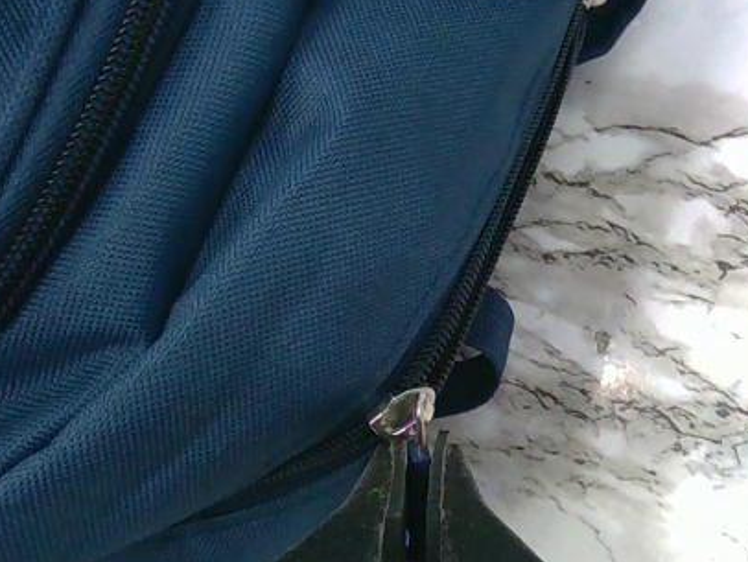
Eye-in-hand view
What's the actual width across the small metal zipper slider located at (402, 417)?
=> ~0.010 m
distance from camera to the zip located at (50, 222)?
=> ~0.115 m
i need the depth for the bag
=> ~0.119 m
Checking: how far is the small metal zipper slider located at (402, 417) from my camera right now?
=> ~0.136 m
